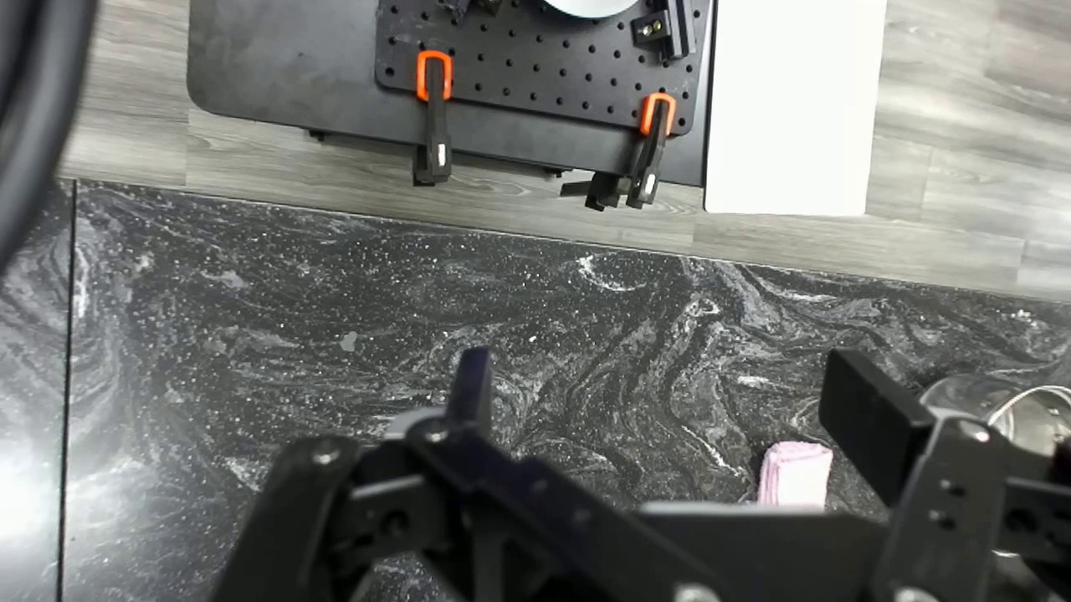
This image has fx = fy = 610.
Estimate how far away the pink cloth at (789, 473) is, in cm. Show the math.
Real size ≈ 7.1 cm
Edges: (761, 470), (828, 477)
Apparent size = √((828 − 761)² + (477 − 470)²) = 67 px
Depth = focal length × real size ÷ apparent size = 610 × 7.1 ÷ 67 = 64.6 cm
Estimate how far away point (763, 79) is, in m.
0.63
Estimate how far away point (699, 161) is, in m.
0.62
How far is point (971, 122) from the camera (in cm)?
139.9
